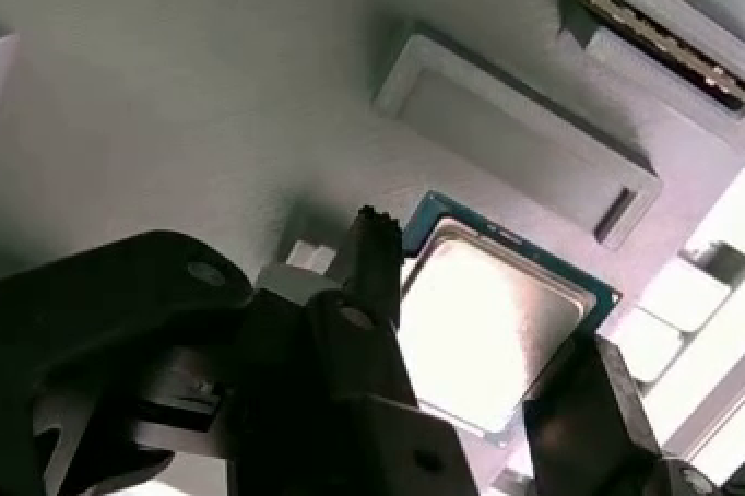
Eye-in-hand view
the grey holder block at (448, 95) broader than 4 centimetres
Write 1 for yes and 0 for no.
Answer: 0
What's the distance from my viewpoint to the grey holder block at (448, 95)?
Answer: 16.6 centimetres
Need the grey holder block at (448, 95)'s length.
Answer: 5.8 centimetres
